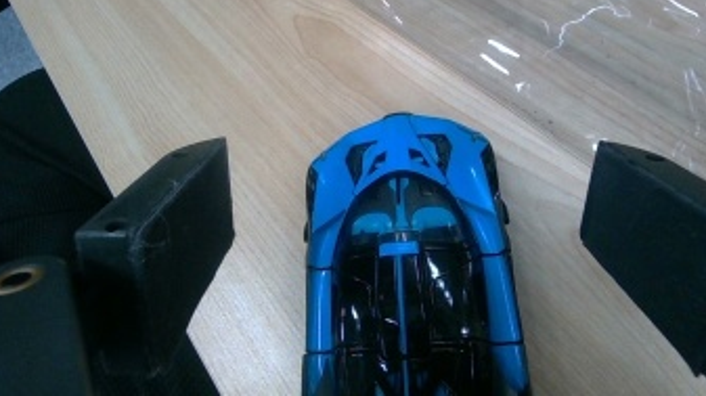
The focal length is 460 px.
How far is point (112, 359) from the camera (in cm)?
6.8
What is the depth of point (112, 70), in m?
0.260
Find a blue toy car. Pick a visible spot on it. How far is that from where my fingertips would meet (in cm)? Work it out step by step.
Where the fingertips would meet: pixel (397, 179), depth ≈ 11.2 cm
Blue toy car: pixel (413, 315), depth ≈ 12.0 cm
Ahead = object depth - fingertip depth = 12.0 - 11.2 = 0.8 cm
Right of the fingertips ≈ 0.5 cm
Down from the fingertips ≈ 3.7 cm
Distance = sqrt(ahead^2 + right^2 + down^2) = sqrt(0.8^2 + 0.5^2 + 3.7^2) = 3.8 cm
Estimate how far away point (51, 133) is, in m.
0.314
